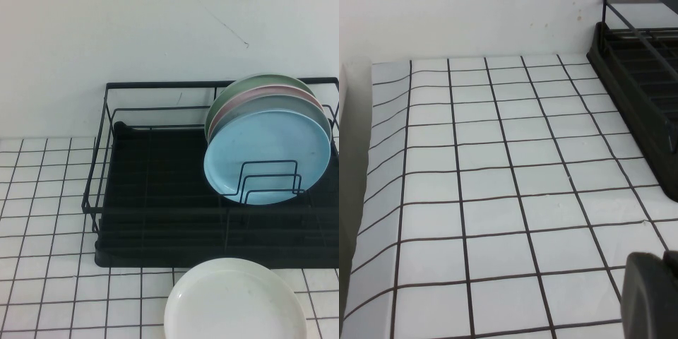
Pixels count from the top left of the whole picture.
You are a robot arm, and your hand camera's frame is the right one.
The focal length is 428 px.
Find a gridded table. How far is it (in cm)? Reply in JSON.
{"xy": [493, 184], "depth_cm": 40.3}
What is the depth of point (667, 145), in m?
0.392
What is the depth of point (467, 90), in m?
0.548
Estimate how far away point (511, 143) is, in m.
0.454
